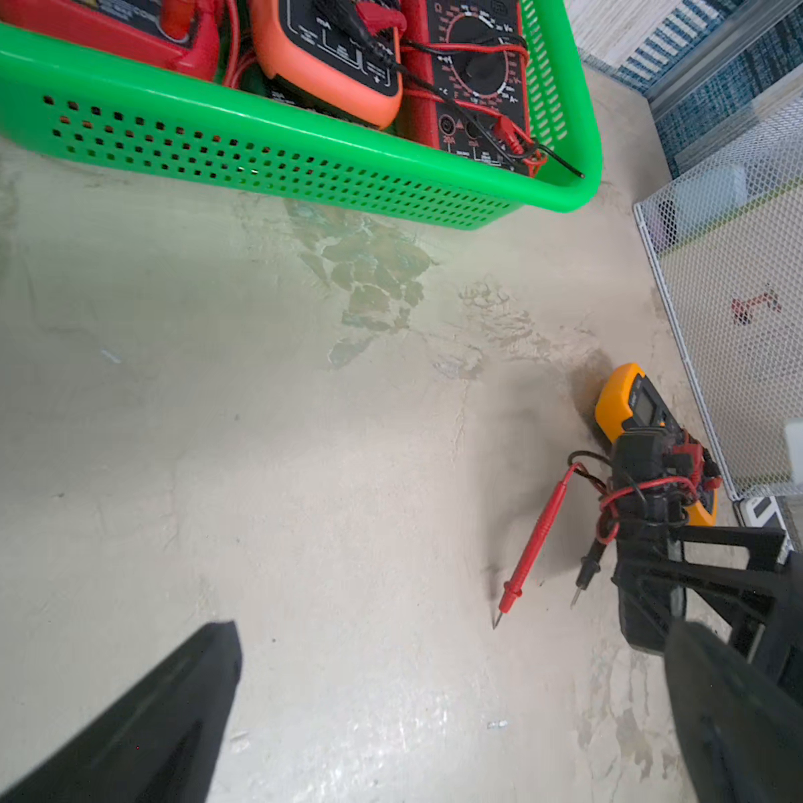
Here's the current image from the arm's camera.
Q1. What lateral correction lines the TCP up with the yellow multimeter at 630,405 (metres)? Number only. Positive means left.
A1. -0.141

Q2. What's the forward offset of the yellow multimeter at 630,405 from the fingertips along the tool axis (metres)? Number only.
A2. 0.255

